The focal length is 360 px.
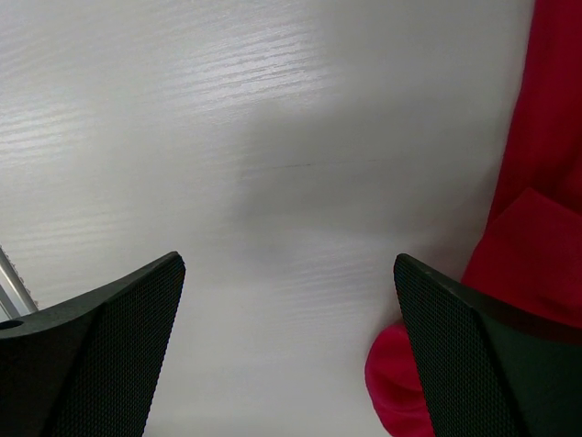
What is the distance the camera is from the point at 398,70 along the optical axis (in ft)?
0.49

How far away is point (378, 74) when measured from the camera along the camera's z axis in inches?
5.98

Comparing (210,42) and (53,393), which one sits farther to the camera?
(210,42)

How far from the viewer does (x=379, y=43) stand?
147 millimetres

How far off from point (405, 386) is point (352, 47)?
0.17m

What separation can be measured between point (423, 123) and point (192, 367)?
0.21 m

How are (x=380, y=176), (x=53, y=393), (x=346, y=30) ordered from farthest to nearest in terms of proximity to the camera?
1. (x=380, y=176)
2. (x=346, y=30)
3. (x=53, y=393)

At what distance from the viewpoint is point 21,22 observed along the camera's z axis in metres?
0.16

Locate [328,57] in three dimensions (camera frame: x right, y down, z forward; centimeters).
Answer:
(1.6, -6.8, 15.2)

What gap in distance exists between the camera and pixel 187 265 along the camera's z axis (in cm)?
20.6

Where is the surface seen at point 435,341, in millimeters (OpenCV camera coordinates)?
(44, 38, 109)

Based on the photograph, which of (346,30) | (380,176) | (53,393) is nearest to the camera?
(53,393)

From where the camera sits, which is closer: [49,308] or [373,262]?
[49,308]

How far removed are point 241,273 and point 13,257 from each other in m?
0.14

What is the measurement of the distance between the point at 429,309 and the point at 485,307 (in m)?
0.03

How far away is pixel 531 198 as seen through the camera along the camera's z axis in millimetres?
145

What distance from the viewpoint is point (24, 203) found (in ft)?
0.67

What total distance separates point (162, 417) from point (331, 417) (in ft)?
0.42

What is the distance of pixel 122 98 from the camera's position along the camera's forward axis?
0.17 meters

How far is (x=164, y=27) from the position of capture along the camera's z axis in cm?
15.5

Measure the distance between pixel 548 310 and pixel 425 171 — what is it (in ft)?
0.26

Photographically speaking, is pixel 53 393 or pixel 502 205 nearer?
pixel 53 393

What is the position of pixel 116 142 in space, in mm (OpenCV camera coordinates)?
(-88, -38, 180)
